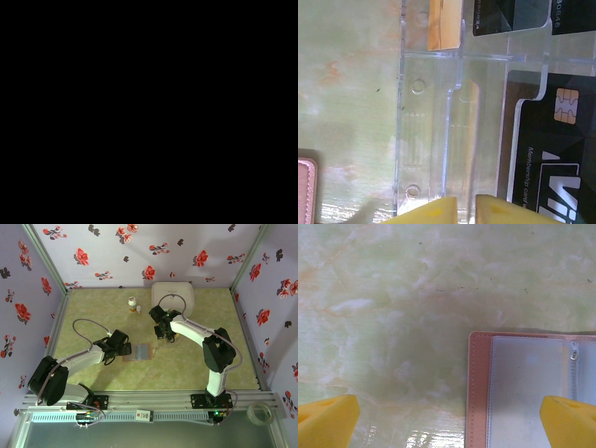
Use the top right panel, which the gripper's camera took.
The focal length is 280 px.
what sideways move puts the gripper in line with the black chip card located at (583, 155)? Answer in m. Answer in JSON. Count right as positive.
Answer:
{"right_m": 0.036}
